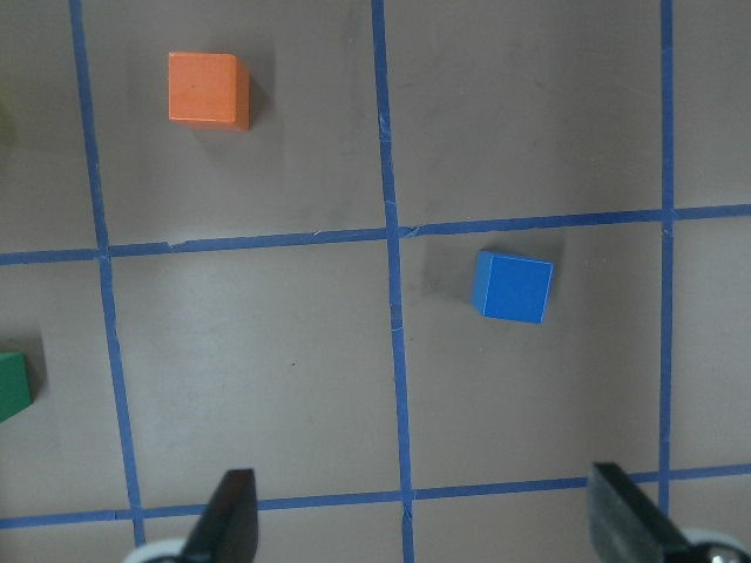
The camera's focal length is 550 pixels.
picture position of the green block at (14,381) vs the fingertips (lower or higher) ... higher
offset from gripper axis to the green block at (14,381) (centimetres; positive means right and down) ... -31.5, 5.8
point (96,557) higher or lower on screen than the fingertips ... lower
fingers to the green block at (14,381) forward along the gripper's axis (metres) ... 0.286
